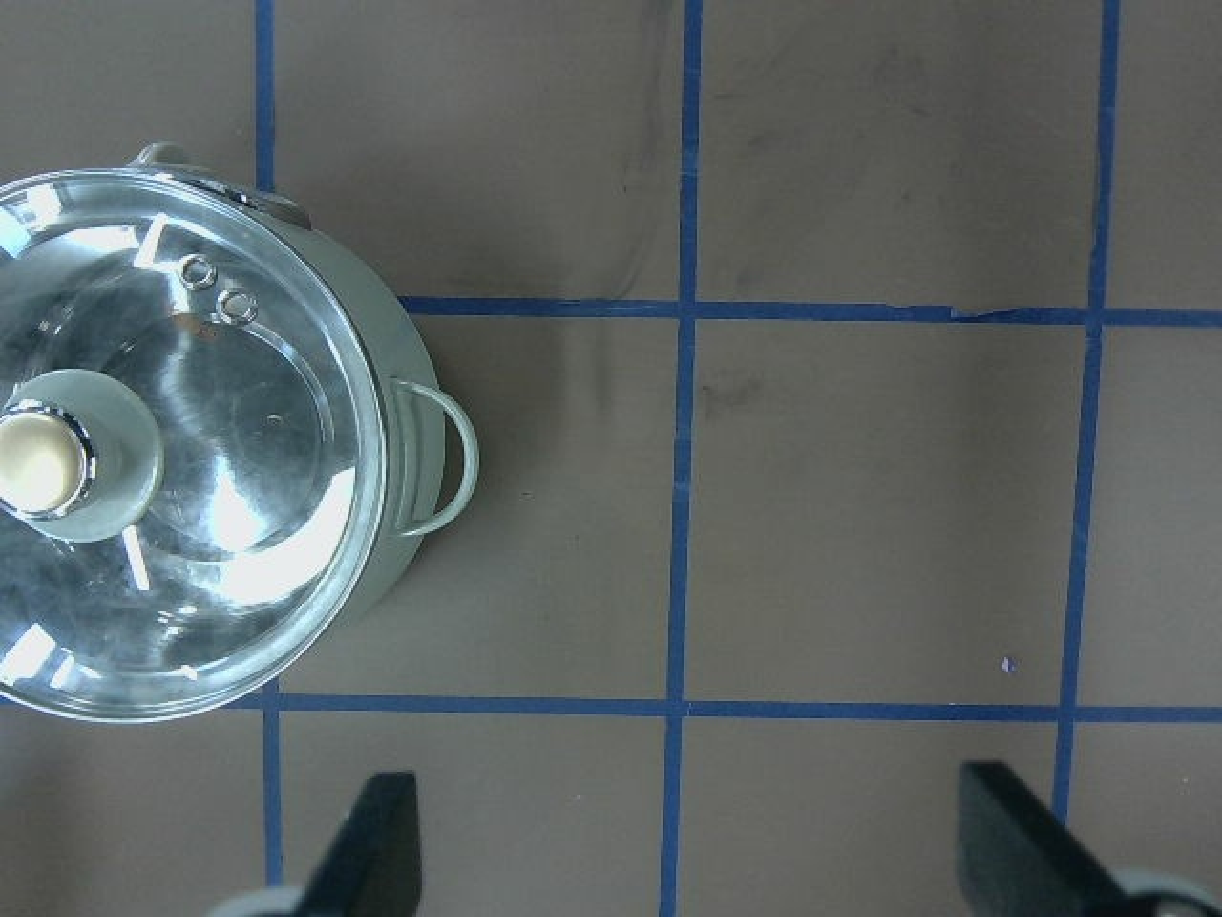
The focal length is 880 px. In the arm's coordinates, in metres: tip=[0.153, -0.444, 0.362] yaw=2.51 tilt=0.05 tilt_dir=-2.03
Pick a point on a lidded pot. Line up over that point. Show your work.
Lidded pot: pixel (413, 497)
Where the gripper would land: (643, 529)
Gap right in the picture ≈ -0.115 m
Gap up in the picture ≈ 0.029 m
Picture right, in the arm's axes = (cos(yaw), sin(yaw)) = (cos(2.51), sin(2.51)) = (-0.807, 0.590)
Picture up, in the arm's axes = (-sin(yaw), cos(yaw)) = (-0.590, -0.807)
Move = gap right × picture right + gap up × picture up = -0.115 × (-0.807, 0.590) + 0.029 × (-0.590, -0.807) = (0.076, -0.091) m
New position = tip + move = (0.153, -0.444) + (0.076, -0.091) = (0.229, -0.535) m
Distance to move = √(0.076² + (-0.091)²) = 0.119 m
Lined up before the move (within 0.02 m)? 0.119 ≥ 0.02, so no
